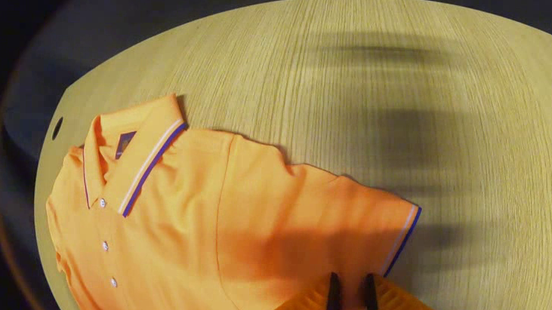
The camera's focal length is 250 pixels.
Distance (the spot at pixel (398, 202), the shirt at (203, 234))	126 millimetres.
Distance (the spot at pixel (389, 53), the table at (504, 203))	155 millimetres.
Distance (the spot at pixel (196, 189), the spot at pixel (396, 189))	131 millimetres.
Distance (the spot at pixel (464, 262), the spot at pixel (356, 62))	179 millimetres.
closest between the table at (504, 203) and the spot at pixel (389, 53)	The table at (504, 203).
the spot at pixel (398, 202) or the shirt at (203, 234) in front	The spot at pixel (398, 202).
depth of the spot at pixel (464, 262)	97 millimetres.
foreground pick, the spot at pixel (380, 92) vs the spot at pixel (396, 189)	The spot at pixel (396, 189).
